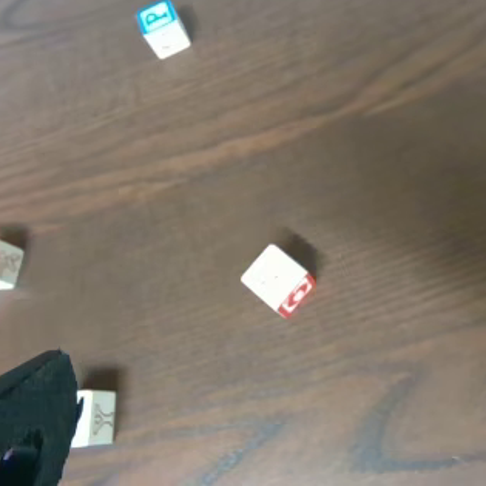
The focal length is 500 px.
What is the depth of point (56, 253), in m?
0.372
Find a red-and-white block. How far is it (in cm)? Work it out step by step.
Pixel: (276, 278)
Endpoints: (255, 262), (303, 300)
Apparent size = √((303 − 255)² + (300 − 262)²) = 61 px
Physical size ≈ 3.9 cm
Depth = focal length × physical size / apparent size = 500 × 3.9 / 61 = 32.0 cm
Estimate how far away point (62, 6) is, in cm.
47.9
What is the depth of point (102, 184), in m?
0.388
